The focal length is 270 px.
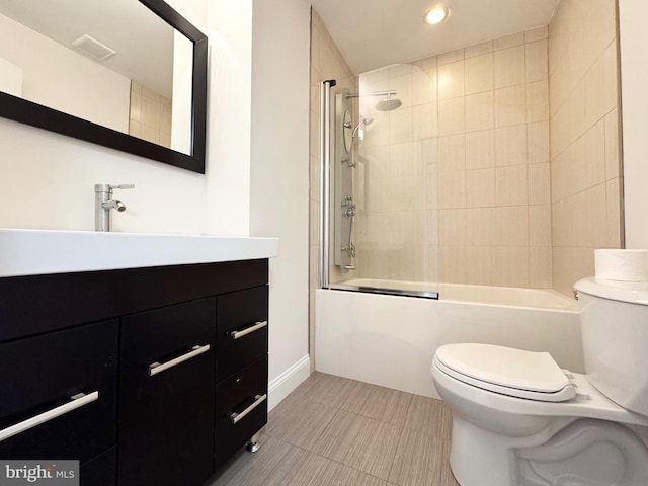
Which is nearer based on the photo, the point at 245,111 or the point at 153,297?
the point at 153,297

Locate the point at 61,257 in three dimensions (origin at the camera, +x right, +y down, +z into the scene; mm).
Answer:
(-504, 28, 520)

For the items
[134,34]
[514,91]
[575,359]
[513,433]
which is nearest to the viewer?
[513,433]

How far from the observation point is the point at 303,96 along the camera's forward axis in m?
1.72

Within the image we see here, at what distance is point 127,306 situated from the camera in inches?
25.7

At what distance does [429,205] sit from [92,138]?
179cm

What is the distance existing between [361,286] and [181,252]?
1335 mm

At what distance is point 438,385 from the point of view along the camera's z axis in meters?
1.03

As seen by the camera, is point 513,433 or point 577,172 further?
point 577,172

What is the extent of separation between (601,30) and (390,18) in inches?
47.7

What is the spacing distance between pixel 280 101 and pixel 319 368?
66.5 inches

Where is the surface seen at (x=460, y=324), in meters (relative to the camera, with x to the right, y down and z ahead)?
(0.76, 0.45, 1.51)

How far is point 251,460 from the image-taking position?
1089mm

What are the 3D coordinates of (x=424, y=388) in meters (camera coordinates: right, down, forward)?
(0.58, 0.84, 1.56)

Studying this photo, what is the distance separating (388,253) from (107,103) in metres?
1.74

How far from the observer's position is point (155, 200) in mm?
1136

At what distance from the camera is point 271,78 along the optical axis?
1411 millimetres

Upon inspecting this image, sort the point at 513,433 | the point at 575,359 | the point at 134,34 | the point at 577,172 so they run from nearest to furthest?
the point at 513,433 → the point at 134,34 → the point at 575,359 → the point at 577,172

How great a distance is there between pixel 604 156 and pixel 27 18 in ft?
7.61

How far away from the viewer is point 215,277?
2.93ft

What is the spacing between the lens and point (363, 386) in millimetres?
1688

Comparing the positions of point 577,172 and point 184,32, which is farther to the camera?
point 577,172

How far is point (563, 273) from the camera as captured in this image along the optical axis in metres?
1.80
